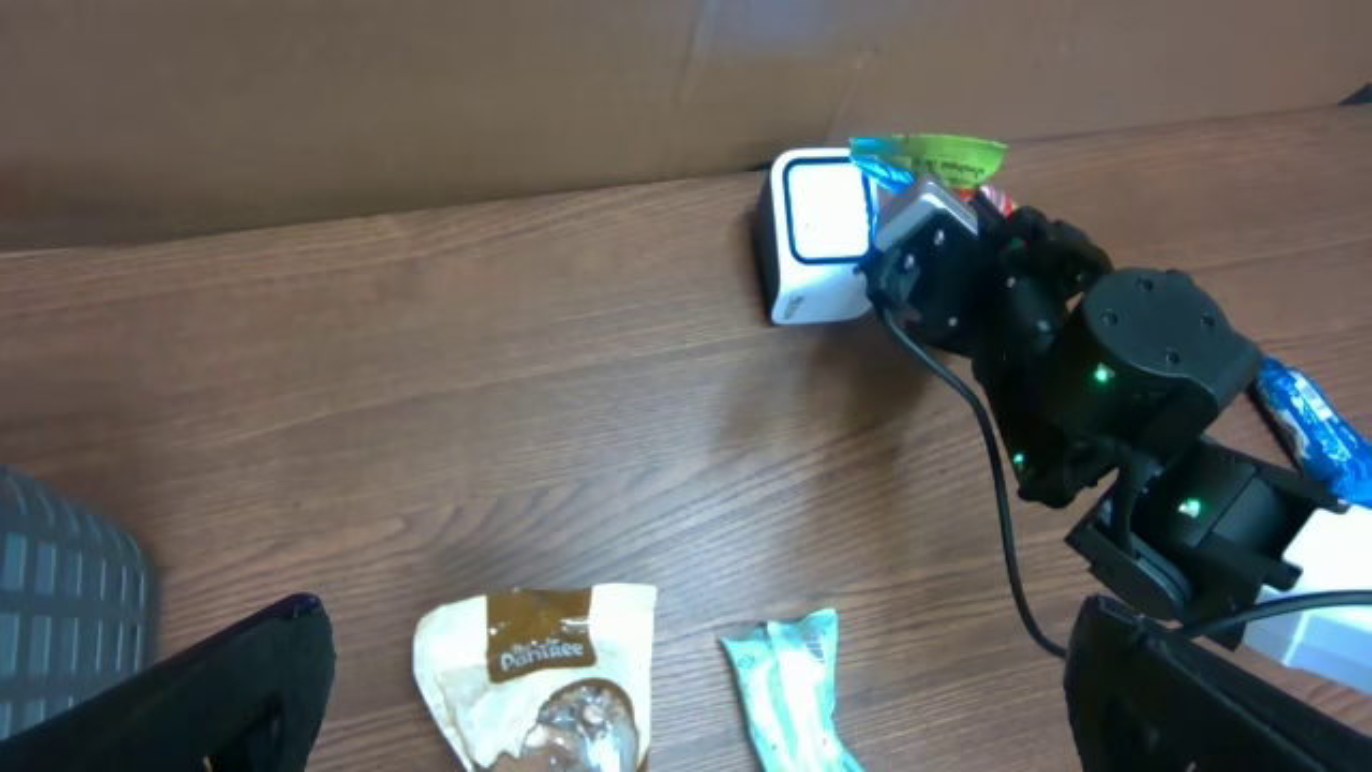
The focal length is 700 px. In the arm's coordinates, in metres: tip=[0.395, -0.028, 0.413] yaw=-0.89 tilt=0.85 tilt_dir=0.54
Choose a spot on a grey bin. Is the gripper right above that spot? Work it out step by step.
Grey bin: at (78, 580)
Going straight down, the gripper lands at: (588, 660)
Gap right in the image ≈ -0.270 m
Gap up in the image ≈ 0.033 m
Image right, in the arm's axes = (cos(yaw), sin(yaw)) = (cos(-0.89), sin(-0.89)) = (0.629, -0.777)
Image up, in the arm's axes = (-sin(yaw), cos(yaw)) = (0.777, 0.629)
Move = gap right × image right + gap up × image up = -0.270 × (0.629, -0.777) + 0.033 × (0.777, 0.629) = (-0.144, 0.231) m
Goal = tip + move = (0.395, -0.028) + (-0.144, 0.231) = (0.251, 0.203) m
Distance to move = √((-0.144)² + 0.231²) = 0.272 m
Lined up (within 0.02 m)? 0.272 ≥ 0.02, so no
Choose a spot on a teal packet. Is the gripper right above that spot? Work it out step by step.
Teal packet: at (783, 657)
Going straight down, the gripper lands at: (588, 660)
Gap right in the image ≈ 0.135 m
Gap up in the image ≈ 0.004 m
Image right, in the arm's axes = (cos(yaw), sin(yaw)) = (cos(-0.89), sin(-0.89)) = (0.629, -0.777)
Image up, in the arm's axes = (-sin(yaw), cos(yaw)) = (0.777, 0.629)
Move = gap right × image right + gap up × image up = 0.135 × (0.629, -0.777) + 0.004 × (0.777, 0.629) = (0.088, -0.102) m
Goal = tip + move = (0.395, -0.028) + (0.088, -0.102) = (0.483, -0.130) m
Distance to move = √(0.088² + (-0.102)²) = 0.135 m
Lined up (within 0.02 m)? 0.135 ≥ 0.02, so no
